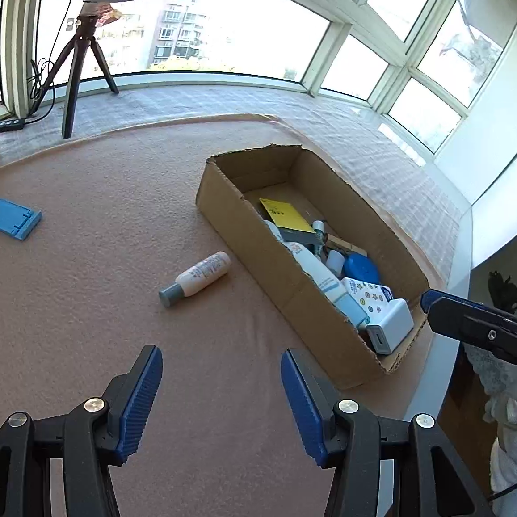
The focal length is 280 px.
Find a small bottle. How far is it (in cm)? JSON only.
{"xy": [194, 279], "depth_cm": 23.0}
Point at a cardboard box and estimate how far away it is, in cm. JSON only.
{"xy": [293, 174], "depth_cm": 36.0}
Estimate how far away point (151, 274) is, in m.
0.241
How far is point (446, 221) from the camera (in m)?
0.593
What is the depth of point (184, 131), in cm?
38.7
